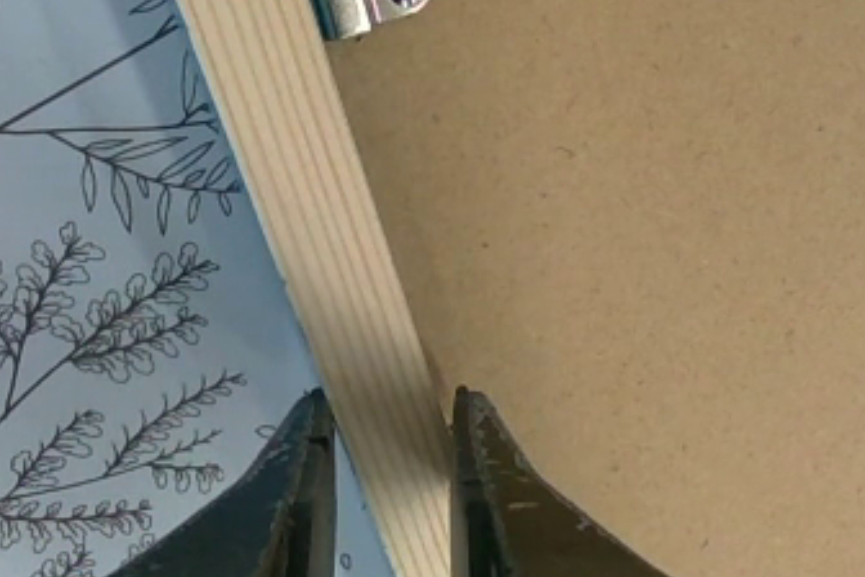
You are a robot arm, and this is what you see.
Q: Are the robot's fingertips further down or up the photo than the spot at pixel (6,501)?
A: Up
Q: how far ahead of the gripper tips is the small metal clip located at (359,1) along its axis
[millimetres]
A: Approximately 28 mm
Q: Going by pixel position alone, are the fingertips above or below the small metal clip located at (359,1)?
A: Below
